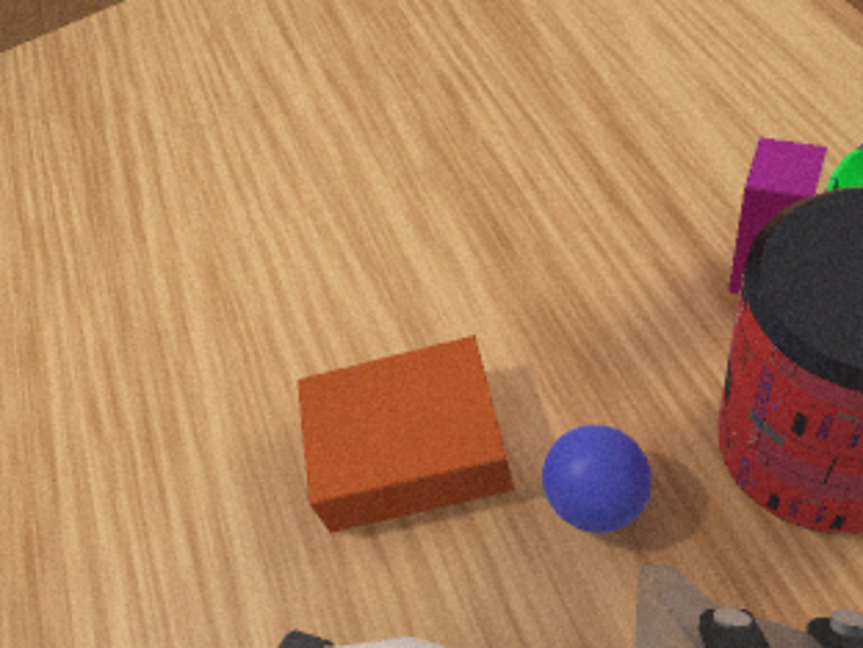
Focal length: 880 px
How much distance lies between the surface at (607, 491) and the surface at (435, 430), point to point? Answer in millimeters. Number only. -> 69
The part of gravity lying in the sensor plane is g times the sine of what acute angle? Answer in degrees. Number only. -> 35
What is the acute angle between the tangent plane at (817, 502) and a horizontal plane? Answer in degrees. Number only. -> 90
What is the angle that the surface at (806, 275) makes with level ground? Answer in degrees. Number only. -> 0
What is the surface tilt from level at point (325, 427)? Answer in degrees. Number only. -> 0
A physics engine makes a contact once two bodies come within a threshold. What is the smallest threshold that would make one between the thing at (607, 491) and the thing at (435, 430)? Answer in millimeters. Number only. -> 13
